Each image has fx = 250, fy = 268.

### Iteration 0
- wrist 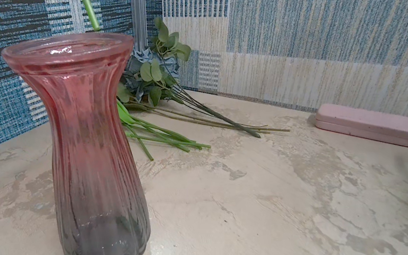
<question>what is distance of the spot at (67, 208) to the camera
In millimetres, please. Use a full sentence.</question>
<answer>From where the picture was taken, the spot at (67, 208) is about 206 millimetres away.</answer>
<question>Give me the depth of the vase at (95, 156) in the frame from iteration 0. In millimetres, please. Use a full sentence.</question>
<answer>The image puts the vase at (95, 156) in the frame from iteration 0 at a depth of 198 millimetres.</answer>

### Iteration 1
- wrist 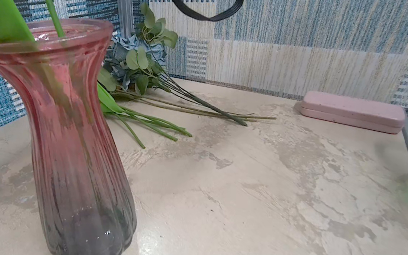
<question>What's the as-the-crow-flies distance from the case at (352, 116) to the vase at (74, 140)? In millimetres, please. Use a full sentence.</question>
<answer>Measured point to point, the case at (352, 116) and the vase at (74, 140) are 533 millimetres apart.</answer>
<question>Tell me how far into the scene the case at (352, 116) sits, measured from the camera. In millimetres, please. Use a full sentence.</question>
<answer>Along the camera's viewing axis, the case at (352, 116) is 557 millimetres out.</answer>
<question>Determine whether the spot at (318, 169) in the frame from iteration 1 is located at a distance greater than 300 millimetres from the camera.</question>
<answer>Yes</answer>
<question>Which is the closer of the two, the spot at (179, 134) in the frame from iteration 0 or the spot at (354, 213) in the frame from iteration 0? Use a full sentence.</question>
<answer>Between the spot at (179, 134) in the frame from iteration 0 and the spot at (354, 213) in the frame from iteration 0, the one more in the foreground is the spot at (354, 213) in the frame from iteration 0.</answer>

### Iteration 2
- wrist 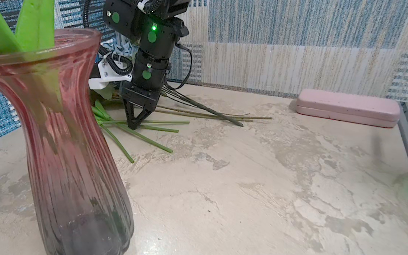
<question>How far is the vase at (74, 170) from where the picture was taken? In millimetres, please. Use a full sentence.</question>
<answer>From the lens, the vase at (74, 170) is about 196 millimetres away.</answer>
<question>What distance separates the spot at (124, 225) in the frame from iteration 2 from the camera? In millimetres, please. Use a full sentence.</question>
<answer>Relative to the camera, the spot at (124, 225) in the frame from iteration 2 sits at a depth of 252 millimetres.</answer>

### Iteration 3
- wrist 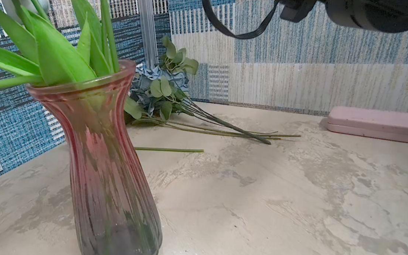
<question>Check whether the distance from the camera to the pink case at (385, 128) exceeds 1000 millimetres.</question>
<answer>No</answer>
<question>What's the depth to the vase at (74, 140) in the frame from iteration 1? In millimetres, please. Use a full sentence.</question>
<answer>The range from the camera to the vase at (74, 140) in the frame from iteration 1 is 186 millimetres.</answer>

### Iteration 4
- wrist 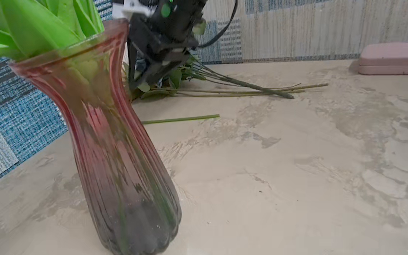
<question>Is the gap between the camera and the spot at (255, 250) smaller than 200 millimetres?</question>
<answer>No</answer>
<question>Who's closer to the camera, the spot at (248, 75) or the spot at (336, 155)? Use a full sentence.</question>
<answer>Of the spot at (248, 75) and the spot at (336, 155), the camera is closer to the spot at (336, 155).</answer>
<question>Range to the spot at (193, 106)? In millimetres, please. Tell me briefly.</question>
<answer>The spot at (193, 106) is at a depth of 564 millimetres.</answer>
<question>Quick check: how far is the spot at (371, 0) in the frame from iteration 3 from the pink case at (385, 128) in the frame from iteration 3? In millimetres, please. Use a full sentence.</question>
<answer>The vector from the spot at (371, 0) in the frame from iteration 3 to the pink case at (385, 128) in the frame from iteration 3 has a length of 392 millimetres.</answer>
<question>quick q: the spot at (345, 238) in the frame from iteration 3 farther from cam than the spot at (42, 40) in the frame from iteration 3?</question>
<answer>Yes</answer>
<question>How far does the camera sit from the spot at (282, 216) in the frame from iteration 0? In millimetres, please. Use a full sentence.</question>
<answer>The scene depth at the spot at (282, 216) in the frame from iteration 0 is 352 millimetres.</answer>
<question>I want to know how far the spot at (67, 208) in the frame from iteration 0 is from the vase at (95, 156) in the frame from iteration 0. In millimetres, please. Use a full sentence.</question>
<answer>The straight-line distance between the spot at (67, 208) in the frame from iteration 0 and the vase at (95, 156) in the frame from iteration 0 is 59 millimetres.</answer>
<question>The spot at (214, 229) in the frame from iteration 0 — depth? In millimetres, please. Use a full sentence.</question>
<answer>Looking through the camera, the spot at (214, 229) in the frame from iteration 0 is about 319 millimetres away.</answer>
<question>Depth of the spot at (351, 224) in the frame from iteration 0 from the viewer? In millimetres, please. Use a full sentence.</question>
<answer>The spot at (351, 224) in the frame from iteration 0 sits 352 millimetres from the camera.</answer>
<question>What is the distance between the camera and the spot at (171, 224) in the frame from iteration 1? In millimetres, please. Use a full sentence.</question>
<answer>The spot at (171, 224) in the frame from iteration 1 is at a depth of 304 millimetres.</answer>
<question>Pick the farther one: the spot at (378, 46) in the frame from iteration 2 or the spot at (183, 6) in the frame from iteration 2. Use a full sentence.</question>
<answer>Of the spot at (378, 46) in the frame from iteration 2 and the spot at (183, 6) in the frame from iteration 2, the one farther from the camera is the spot at (378, 46) in the frame from iteration 2.</answer>
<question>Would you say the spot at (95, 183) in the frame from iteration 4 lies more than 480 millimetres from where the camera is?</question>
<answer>No</answer>
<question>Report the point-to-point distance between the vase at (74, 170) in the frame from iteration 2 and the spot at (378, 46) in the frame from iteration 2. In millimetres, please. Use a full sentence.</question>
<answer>The vase at (74, 170) in the frame from iteration 2 and the spot at (378, 46) in the frame from iteration 2 are 655 millimetres apart.</answer>
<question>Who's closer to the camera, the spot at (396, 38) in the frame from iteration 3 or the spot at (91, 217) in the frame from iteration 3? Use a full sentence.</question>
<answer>Comparing the spot at (396, 38) in the frame from iteration 3 and the spot at (91, 217) in the frame from iteration 3, the smaller distance from the camera belongs to the spot at (91, 217) in the frame from iteration 3.</answer>
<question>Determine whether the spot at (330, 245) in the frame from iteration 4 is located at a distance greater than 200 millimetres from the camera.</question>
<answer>Yes</answer>
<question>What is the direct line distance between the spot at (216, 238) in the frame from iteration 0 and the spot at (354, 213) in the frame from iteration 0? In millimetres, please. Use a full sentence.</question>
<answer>The straight-line distance between the spot at (216, 238) in the frame from iteration 0 and the spot at (354, 213) in the frame from iteration 0 is 192 millimetres.</answer>
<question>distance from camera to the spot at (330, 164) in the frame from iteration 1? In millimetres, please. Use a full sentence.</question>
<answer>The estimated depth of the spot at (330, 164) in the frame from iteration 1 from the camera is 449 millimetres.</answer>
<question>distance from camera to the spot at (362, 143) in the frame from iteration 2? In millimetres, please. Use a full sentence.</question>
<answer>From where the picture was taken, the spot at (362, 143) in the frame from iteration 2 is about 500 millimetres away.</answer>
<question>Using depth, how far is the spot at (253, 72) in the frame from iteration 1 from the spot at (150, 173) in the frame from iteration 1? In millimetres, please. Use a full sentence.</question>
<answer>The straight-line distance between the spot at (253, 72) in the frame from iteration 1 and the spot at (150, 173) in the frame from iteration 1 is 462 millimetres.</answer>
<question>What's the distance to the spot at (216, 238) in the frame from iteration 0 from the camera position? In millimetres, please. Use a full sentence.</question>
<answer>The camera sees the spot at (216, 238) in the frame from iteration 0 at a depth of 307 millimetres.</answer>
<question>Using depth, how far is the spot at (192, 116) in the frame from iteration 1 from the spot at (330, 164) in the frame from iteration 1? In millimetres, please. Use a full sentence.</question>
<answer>Measured in 3D, the distance from the spot at (192, 116) in the frame from iteration 1 to the spot at (330, 164) in the frame from iteration 1 is 264 millimetres.</answer>
